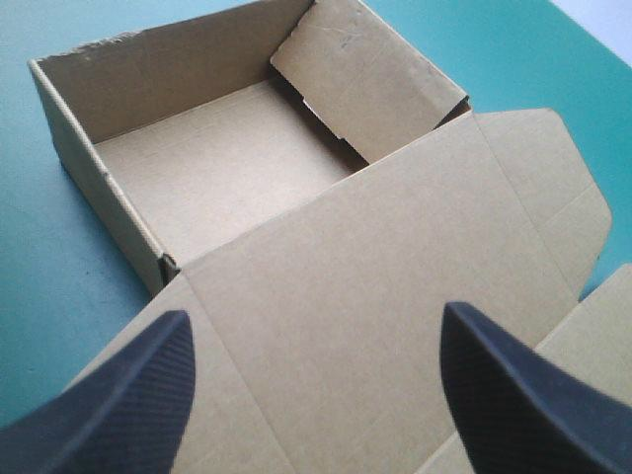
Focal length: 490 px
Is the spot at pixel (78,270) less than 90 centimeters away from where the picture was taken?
yes
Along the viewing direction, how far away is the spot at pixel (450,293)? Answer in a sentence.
The distance from the camera to the spot at pixel (450,293) is 34.5 centimeters.
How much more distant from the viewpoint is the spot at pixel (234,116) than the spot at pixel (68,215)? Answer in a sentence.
Compared with the spot at pixel (68,215), the spot at pixel (234,116) is farther from the lens by 9.3 centimeters.
